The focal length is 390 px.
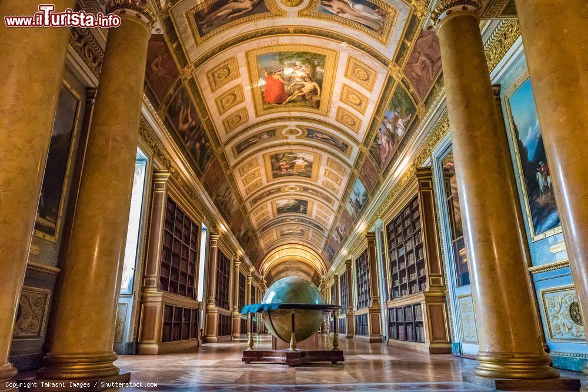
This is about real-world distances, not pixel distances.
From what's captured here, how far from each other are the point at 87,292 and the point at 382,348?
1047cm

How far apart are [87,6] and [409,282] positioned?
11.5 metres

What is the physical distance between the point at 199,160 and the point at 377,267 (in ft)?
30.3

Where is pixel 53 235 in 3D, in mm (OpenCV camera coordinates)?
(-4124, 685, 6602)

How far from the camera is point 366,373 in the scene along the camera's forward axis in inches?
220

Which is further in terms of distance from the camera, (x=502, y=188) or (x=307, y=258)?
(x=307, y=258)

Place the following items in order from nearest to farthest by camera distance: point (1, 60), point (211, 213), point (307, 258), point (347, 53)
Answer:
point (1, 60)
point (347, 53)
point (211, 213)
point (307, 258)

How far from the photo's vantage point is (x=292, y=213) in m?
29.8

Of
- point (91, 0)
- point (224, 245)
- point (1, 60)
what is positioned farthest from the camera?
point (224, 245)

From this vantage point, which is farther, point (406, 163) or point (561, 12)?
point (406, 163)

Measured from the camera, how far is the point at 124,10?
5430 millimetres

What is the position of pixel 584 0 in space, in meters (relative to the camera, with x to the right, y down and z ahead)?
(2.91, -1.95, 3.85)

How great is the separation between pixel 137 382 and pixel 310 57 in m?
10.6

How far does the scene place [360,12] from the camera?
33.3 feet

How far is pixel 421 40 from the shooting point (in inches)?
376

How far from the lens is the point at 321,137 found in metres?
17.6

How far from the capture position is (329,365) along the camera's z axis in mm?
6855

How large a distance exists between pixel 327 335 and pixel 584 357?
21.5 metres

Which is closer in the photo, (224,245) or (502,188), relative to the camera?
(502,188)

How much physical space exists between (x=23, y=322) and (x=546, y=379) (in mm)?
6976

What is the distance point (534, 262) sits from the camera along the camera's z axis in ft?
21.2

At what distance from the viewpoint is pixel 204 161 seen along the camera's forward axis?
15227 mm

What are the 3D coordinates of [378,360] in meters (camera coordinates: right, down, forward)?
(1.70, 3.31, 7.75)
